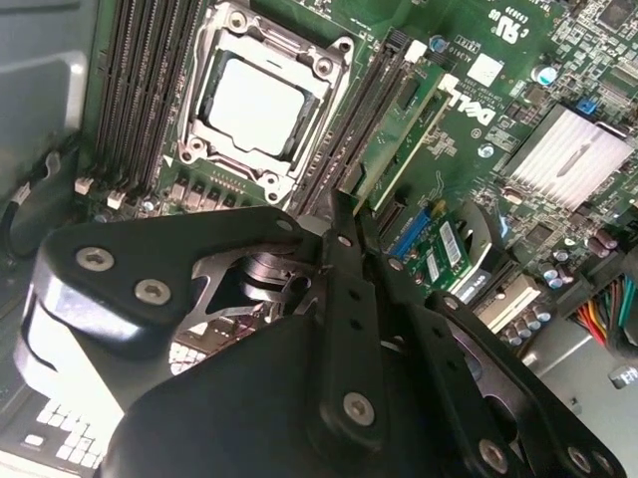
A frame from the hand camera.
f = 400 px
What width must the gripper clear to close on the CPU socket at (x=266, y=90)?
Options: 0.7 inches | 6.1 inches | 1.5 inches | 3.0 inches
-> 3.0 inches
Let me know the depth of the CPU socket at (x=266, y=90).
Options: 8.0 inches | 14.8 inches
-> 8.0 inches
